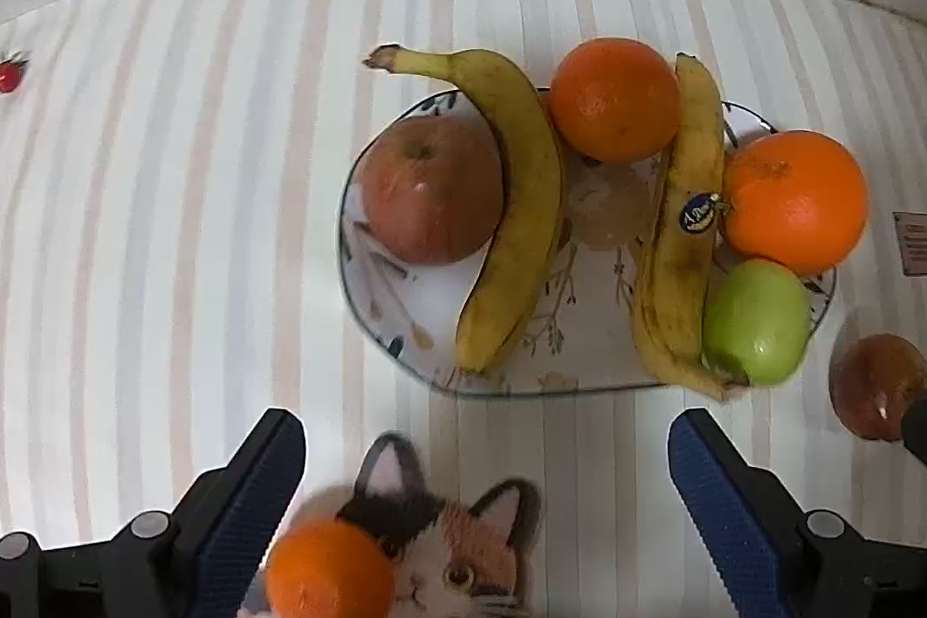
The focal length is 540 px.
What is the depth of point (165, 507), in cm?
24.1
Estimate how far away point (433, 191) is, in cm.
21.4
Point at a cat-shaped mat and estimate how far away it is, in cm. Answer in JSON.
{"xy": [446, 548], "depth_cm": 24.9}
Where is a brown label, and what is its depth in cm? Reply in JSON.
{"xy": [923, 244], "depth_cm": 30.9}
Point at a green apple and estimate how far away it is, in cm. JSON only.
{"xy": [756, 321], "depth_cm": 21.2}
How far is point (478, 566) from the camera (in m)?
0.247
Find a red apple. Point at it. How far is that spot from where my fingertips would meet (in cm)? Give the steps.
Where the fingertips would meet: pixel (483, 406), depth ≈ 13.1 cm
Red apple: pixel (433, 190), depth ≈ 21.4 cm
Forward = object depth − fingertip depth = 21.4 − 13.1 = 8.3 cm
Right of the fingertips ≈ -2.0 cm
Down from the fingertips ≈ -6.6 cm
Straight-line distance = √(forward² + right² + down²) = √(8.3² + (-2.0)² + (-6.6)²) = 10.8 cm
